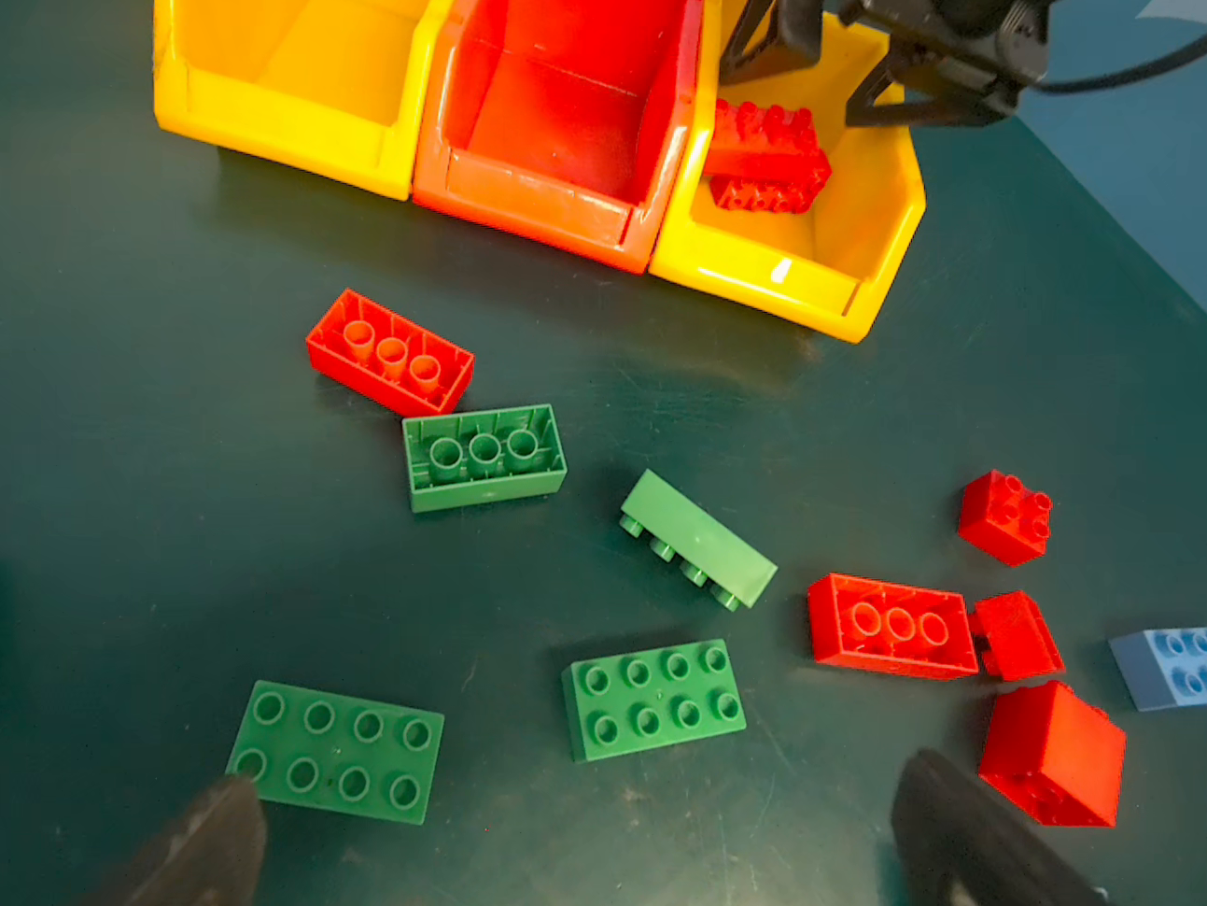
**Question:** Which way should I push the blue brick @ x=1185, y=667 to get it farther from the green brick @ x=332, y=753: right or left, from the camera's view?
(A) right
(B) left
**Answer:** (A)

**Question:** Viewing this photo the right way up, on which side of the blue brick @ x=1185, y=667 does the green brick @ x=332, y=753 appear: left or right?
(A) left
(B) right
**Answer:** (A)

